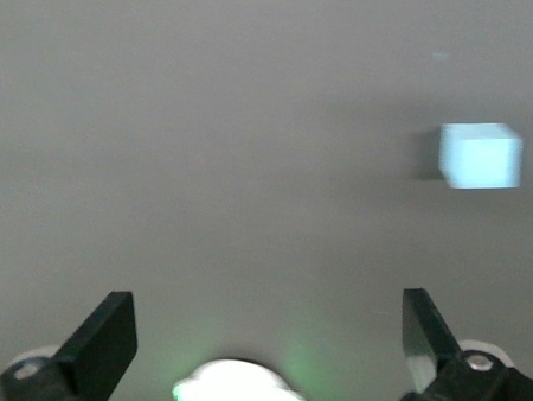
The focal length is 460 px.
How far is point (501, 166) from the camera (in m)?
0.490
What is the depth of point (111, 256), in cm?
64.9
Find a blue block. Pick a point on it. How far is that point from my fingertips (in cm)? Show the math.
Where the fingertips would meet: pixel (271, 320), depth ≈ 16.4 cm
Blue block: pixel (481, 153), depth ≈ 48.9 cm
Ahead = object depth - fingertip depth = 48.9 - 16.4 = 32.5 cm
Right of the fingertips ≈ 20.4 cm
Down from the fingertips ≈ -5.4 cm
Total distance = √(ahead² + right² + down²) = √(32.5² + 20.4² + (-5.4)²) = 38.8 cm
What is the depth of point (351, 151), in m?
0.569
